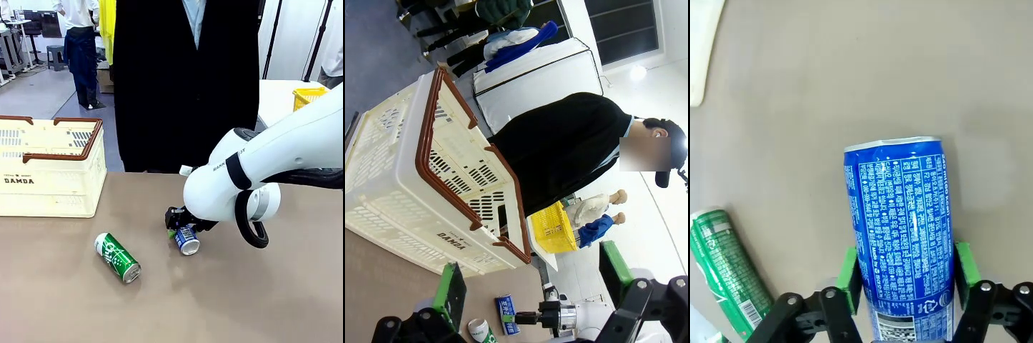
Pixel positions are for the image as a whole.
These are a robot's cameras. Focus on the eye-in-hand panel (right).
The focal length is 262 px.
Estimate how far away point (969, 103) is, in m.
0.14
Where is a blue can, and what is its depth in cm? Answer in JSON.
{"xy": [900, 222], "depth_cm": 10.7}
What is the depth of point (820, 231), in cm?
19.4
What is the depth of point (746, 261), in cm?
23.5
